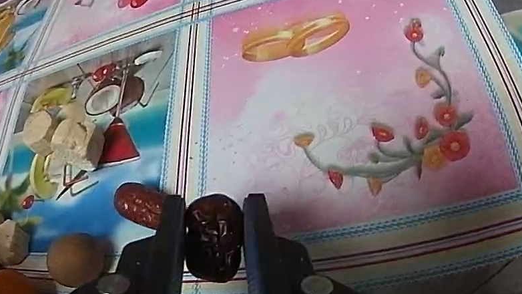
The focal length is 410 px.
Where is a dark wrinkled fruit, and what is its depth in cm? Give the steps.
Location: (213, 218)
Edge pixels: (212, 281), (216, 193)
Size in pixels = √((216 - 212)² + (281 - 193)²) = 88 px
Real size ≈ 2.7 cm
Depth = focal length · real size / size in pixels = 410 · 2.7 / 88 = 12.6 cm
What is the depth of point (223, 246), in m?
0.115
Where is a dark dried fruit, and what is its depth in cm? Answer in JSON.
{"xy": [139, 202], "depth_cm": 16.3}
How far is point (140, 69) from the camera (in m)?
0.231
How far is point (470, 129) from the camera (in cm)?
13.3
